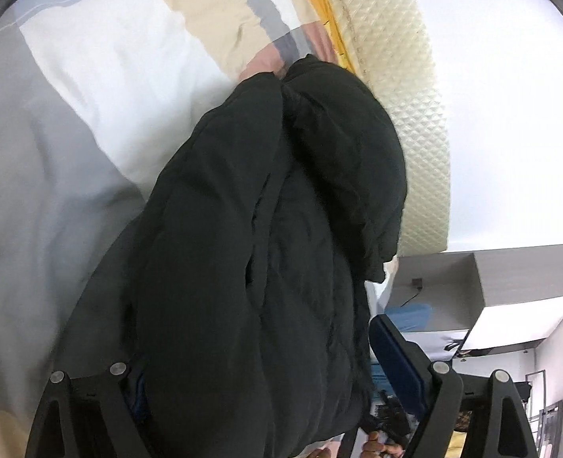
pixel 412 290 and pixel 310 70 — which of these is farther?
pixel 412 290

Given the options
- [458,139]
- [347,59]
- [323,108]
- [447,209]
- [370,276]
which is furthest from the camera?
[447,209]

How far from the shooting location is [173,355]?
75 millimetres

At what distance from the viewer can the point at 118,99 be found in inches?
4.86

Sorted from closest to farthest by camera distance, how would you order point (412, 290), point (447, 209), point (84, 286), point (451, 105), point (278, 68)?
point (84, 286), point (278, 68), point (451, 105), point (447, 209), point (412, 290)

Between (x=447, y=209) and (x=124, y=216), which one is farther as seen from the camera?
(x=447, y=209)

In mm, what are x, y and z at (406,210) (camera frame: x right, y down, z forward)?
(745, -119, 1314)

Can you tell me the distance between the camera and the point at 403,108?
37.78 inches

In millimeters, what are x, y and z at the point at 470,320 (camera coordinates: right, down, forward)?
(1405, 644, 1307)

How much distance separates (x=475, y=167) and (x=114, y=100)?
1.586 m

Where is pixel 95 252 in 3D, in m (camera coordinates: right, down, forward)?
(-0.106, 0.011, 0.109)

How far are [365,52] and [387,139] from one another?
2.775 feet

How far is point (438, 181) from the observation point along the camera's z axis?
113.7 centimetres

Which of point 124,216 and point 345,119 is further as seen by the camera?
point 345,119

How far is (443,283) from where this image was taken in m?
1.642

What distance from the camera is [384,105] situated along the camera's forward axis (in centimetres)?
98.0

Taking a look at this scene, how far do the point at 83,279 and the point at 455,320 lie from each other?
79.12 inches

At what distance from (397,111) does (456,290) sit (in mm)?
1457

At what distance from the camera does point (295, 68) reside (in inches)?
12.34

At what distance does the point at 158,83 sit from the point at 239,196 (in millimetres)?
128

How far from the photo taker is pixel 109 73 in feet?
0.369

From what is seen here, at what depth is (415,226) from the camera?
1364 mm

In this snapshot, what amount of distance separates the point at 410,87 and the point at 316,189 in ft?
3.254
